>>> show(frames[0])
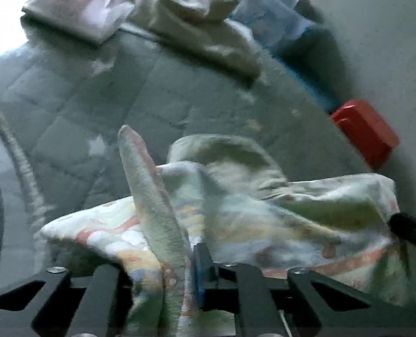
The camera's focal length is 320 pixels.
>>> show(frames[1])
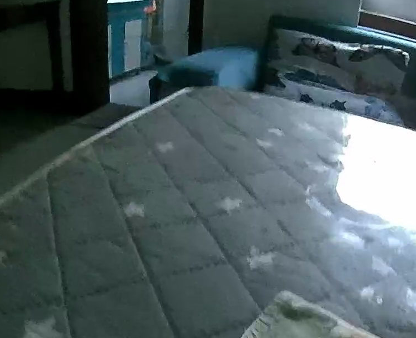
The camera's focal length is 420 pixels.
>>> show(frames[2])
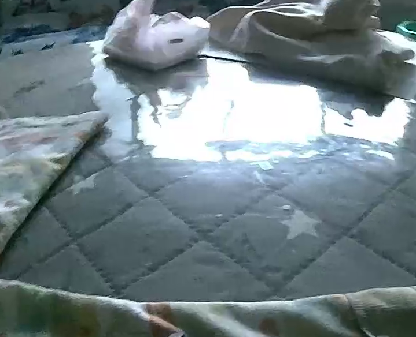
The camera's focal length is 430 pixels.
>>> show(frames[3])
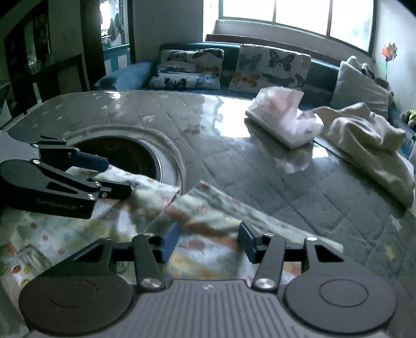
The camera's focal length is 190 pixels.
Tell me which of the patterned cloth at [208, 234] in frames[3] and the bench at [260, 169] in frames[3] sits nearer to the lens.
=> The patterned cloth.
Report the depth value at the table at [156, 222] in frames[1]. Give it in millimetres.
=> 302 millimeters.
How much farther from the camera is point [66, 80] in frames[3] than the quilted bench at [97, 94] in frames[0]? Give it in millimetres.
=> 1897 millimeters.
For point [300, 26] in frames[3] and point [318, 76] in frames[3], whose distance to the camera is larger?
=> Point [300, 26] in frames[3].
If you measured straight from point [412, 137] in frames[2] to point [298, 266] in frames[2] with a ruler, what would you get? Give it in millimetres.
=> 168 millimeters.
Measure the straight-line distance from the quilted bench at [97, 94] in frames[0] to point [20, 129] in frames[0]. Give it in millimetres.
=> 88 millimeters.
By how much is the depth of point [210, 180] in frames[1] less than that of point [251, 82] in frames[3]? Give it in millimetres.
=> 1108 millimeters.
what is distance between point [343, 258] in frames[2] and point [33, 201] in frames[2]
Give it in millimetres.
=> 186 millimeters.
